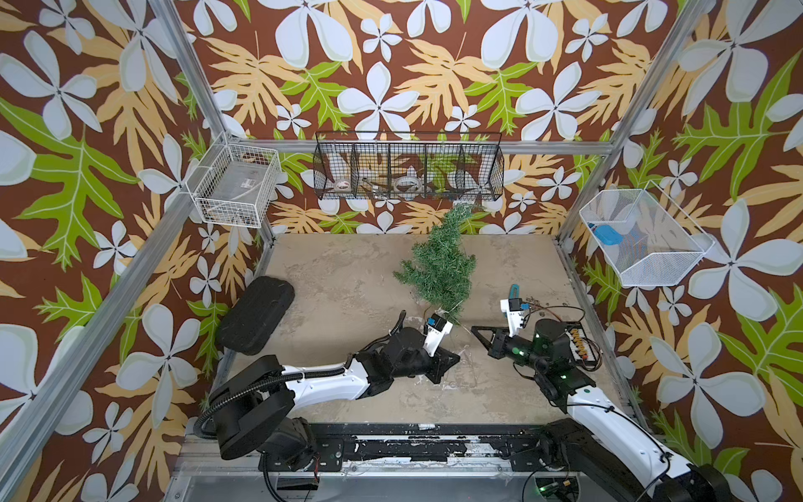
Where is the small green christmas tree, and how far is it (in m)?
(440, 269), 0.790 m
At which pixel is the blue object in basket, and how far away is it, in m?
(609, 235), 0.874 m
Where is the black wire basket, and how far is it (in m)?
(400, 165), 0.986 m
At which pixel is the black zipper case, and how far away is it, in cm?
(259, 306), 95.6 cm
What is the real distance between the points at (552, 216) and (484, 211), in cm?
27.3
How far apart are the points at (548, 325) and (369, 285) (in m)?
0.620
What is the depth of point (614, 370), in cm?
92.9
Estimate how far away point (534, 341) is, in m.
0.658
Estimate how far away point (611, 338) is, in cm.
98.8
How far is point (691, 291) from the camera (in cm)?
70.5
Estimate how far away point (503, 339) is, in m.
0.706
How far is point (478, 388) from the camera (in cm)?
86.6
